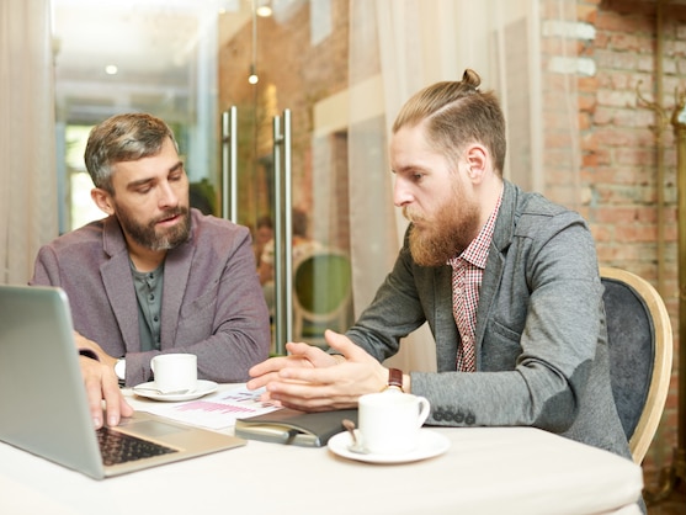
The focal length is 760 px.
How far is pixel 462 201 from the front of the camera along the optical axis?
5.18ft

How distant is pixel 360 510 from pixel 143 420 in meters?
0.51

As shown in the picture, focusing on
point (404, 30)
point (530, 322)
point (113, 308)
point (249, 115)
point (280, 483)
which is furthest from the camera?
point (249, 115)

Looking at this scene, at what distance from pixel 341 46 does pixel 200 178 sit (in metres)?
0.90

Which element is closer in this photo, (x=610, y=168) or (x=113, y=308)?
(x=113, y=308)

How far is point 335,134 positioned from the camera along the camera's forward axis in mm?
3133

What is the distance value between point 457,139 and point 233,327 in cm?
73

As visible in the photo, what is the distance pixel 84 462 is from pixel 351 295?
220 centimetres

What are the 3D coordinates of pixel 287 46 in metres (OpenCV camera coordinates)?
(-0.25, -0.97, 3.51)

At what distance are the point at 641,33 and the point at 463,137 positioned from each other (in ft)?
6.24

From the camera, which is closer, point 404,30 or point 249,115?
point 404,30

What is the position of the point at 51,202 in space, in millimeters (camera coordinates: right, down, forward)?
(-982, -184, 2551)

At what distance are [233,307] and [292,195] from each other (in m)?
1.38

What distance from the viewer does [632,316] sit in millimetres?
1571

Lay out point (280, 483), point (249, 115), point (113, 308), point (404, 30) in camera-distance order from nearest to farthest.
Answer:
point (280, 483) < point (113, 308) < point (404, 30) < point (249, 115)

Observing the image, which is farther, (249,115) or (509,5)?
(249,115)

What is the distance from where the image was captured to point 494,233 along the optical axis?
1526 millimetres

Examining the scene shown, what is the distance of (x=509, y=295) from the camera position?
1496 mm

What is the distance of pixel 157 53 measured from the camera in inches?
139

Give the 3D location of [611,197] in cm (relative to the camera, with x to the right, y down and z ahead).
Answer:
(106, -24, 304)

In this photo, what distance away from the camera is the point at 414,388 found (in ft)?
3.84

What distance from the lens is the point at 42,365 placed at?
34.4 inches

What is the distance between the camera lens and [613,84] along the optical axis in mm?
3040
